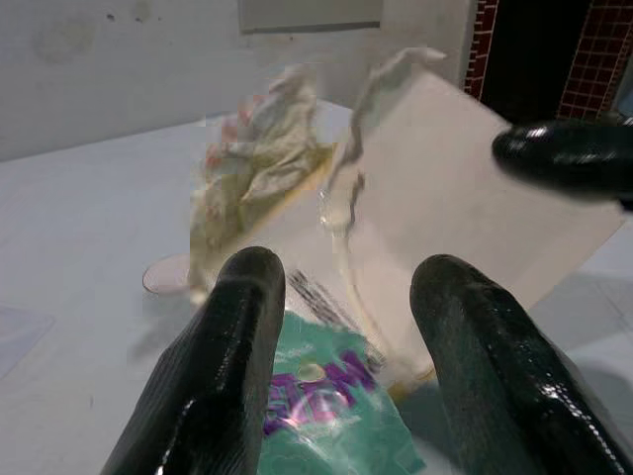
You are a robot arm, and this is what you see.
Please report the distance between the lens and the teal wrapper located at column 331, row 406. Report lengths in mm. 163
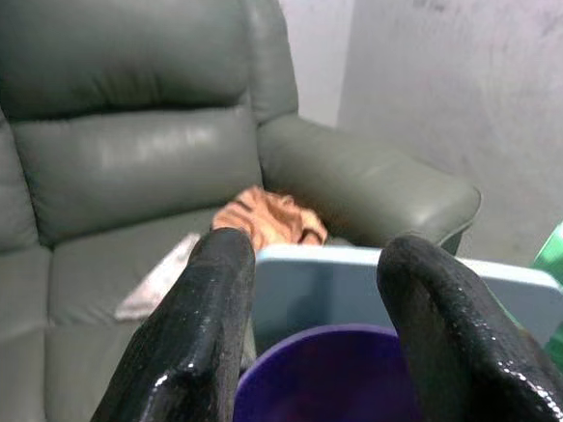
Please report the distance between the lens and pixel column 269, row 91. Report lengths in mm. 1065
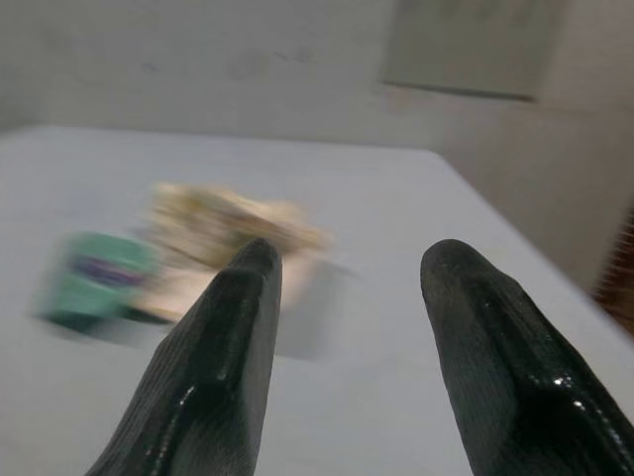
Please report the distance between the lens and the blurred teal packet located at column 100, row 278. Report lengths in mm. 277
